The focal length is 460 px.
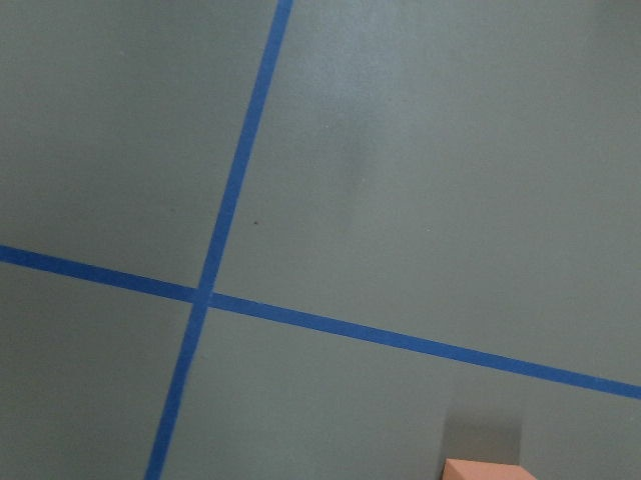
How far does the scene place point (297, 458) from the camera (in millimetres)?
315

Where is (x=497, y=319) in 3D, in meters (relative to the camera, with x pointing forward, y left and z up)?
(0.343, -0.131, -0.060)

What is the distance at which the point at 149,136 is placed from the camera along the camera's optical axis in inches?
11.82

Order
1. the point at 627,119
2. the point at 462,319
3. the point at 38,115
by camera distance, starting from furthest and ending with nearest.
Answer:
1. the point at 627,119
2. the point at 462,319
3. the point at 38,115

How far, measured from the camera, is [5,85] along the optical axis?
0.934ft

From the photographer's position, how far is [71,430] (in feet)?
0.951

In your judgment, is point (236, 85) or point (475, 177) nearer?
point (236, 85)

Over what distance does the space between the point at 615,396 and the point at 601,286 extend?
0.088m

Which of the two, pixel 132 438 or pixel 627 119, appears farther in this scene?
pixel 627 119

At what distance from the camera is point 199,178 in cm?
30.6

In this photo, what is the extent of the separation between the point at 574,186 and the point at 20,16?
402 millimetres

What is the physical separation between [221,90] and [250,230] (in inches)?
3.77

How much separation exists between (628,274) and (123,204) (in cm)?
37.9

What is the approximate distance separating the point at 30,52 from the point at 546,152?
363 mm

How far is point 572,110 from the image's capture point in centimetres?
35.6

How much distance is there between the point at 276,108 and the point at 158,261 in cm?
12.9

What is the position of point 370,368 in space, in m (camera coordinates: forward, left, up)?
(0.325, -0.035, -0.092)

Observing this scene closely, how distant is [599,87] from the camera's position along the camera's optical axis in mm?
361

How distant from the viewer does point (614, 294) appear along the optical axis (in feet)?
1.186

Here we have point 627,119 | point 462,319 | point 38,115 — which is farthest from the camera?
point 627,119

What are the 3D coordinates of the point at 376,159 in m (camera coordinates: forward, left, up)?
(0.328, -0.039, 0.056)

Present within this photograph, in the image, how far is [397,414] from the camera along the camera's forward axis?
1.078 feet
